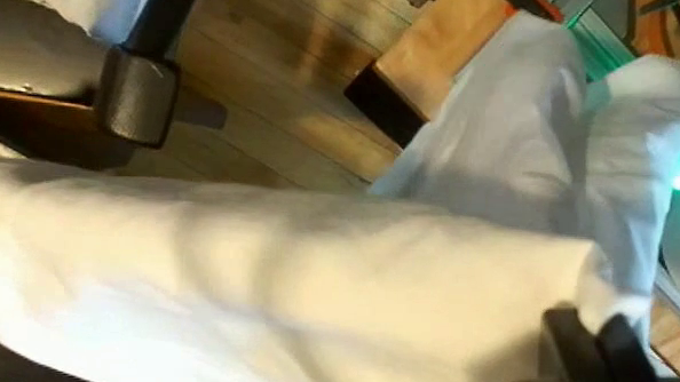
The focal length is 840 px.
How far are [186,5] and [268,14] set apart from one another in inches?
40.02

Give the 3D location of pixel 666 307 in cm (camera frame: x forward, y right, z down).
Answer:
(68.6, 27.9, 9.9)

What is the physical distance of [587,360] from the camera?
0.458 ft

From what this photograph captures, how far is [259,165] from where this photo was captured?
1.44 m

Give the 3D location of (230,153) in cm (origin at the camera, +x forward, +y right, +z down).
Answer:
(143.7, -17.8, -5.9)

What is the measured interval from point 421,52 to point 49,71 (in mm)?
438

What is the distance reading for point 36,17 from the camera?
0.92 metres

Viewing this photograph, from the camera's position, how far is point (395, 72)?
674 mm

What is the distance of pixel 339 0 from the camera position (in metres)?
1.42

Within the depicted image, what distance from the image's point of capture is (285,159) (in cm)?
143.8

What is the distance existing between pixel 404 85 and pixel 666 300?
28.2 cm

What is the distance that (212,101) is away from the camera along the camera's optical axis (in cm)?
141.6

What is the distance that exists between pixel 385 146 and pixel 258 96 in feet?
0.74

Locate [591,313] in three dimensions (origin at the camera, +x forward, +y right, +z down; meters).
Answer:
(0.156, 0.048, 0.024)

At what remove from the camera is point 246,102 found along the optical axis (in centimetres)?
143.0

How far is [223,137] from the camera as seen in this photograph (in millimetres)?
1434
